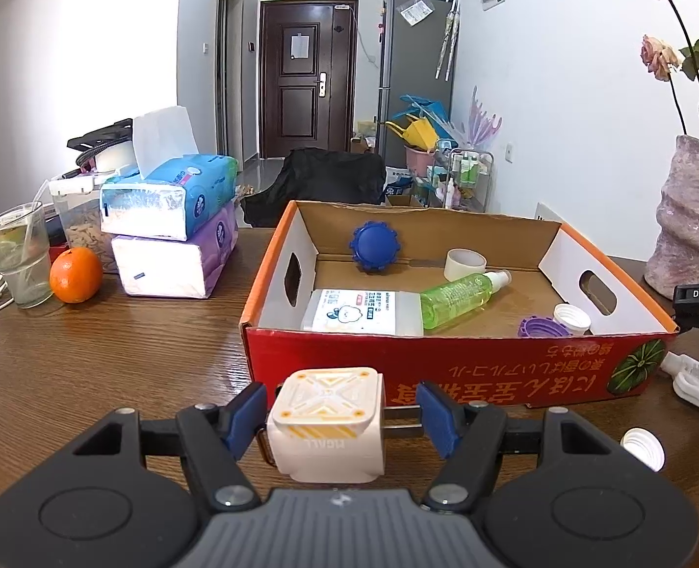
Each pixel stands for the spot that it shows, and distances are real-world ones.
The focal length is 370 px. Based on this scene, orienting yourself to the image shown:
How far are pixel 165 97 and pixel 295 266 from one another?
2.511 metres

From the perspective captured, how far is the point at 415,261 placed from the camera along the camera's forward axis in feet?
1.366

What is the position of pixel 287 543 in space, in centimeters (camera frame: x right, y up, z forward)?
(-0.9, -4.0, 4.5)

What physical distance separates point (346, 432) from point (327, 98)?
460.2 cm

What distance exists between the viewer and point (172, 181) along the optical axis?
0.293m

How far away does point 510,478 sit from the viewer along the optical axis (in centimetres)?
18.4

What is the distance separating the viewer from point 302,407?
11.8 centimetres

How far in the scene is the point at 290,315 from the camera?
0.269m

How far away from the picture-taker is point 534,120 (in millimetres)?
1336

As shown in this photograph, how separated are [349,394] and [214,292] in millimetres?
267

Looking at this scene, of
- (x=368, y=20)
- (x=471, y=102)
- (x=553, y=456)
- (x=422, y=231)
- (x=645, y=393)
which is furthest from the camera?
(x=368, y=20)

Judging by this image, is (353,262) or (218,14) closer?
(353,262)

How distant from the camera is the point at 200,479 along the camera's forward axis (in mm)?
61

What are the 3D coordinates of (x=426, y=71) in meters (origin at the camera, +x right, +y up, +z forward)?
(0.594, 1.648, 2.460)

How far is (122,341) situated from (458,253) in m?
0.356

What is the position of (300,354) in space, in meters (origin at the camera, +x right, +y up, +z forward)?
(-0.027, -0.038, 0.198)

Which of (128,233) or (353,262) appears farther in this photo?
(353,262)

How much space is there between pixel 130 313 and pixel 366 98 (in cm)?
442.2

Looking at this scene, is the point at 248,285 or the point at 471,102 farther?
the point at 471,102

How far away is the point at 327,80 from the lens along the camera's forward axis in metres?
3.970

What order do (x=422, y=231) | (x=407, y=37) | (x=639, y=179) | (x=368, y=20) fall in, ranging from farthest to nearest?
(x=368, y=20) > (x=407, y=37) > (x=639, y=179) > (x=422, y=231)

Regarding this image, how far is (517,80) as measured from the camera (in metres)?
1.452

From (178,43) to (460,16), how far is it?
6.759 ft
